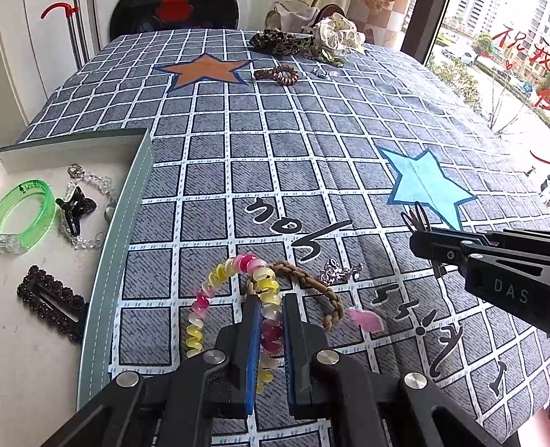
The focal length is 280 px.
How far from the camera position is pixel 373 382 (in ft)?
0.232

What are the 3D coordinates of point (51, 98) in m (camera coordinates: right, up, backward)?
(-0.354, 0.203, -0.309)

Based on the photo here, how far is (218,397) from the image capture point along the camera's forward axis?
0.215 feet

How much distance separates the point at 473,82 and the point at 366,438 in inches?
191.22

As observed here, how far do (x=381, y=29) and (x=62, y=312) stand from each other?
0.937m

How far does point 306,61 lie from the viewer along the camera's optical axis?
42.9cm

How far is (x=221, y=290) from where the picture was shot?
0.174 metres

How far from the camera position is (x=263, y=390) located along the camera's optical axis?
0.138 meters

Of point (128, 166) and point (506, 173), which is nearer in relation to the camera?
point (128, 166)

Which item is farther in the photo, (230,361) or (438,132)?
(438,132)

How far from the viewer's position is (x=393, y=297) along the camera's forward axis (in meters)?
0.182

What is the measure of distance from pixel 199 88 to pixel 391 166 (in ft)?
0.836

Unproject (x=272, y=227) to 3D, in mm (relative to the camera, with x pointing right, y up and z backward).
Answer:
(-2, -3, -208)

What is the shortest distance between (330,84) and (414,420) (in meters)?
0.413

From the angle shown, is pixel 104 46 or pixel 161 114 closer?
pixel 161 114

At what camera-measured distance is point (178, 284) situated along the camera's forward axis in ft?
0.564

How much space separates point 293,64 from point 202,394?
1.534 ft

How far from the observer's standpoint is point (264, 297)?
0.119 m

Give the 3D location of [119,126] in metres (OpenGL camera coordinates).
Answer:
(-0.174, 0.109, -0.267)

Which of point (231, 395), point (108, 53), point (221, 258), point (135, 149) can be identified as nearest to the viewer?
point (231, 395)

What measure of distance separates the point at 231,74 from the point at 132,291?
0.326 metres

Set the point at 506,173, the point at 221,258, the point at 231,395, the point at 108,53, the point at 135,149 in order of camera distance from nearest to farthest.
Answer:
the point at 231,395 → the point at 221,258 → the point at 135,149 → the point at 506,173 → the point at 108,53

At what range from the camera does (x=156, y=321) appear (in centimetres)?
15.5
